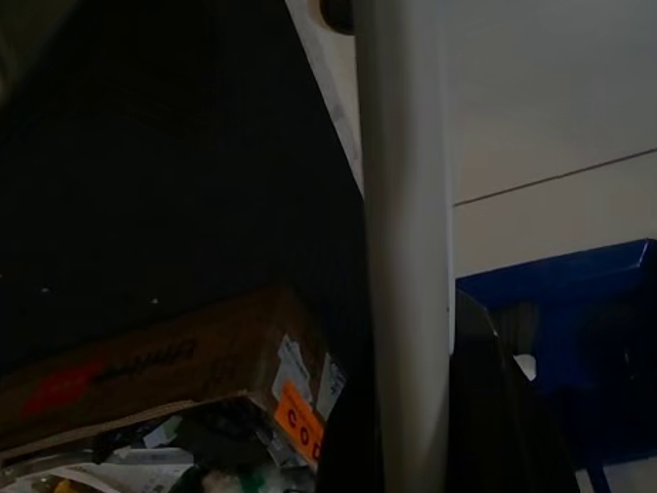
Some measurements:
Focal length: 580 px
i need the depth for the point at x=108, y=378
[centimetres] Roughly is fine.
roughly 76 centimetres
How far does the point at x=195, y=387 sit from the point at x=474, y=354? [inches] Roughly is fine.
roughly 24 inches
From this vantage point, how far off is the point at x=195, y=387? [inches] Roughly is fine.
roughly 26 inches
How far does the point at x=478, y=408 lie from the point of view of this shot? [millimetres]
roughly 72 millimetres
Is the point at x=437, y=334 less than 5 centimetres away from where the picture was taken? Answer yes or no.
no
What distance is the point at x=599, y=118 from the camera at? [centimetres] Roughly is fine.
roughly 61 centimetres
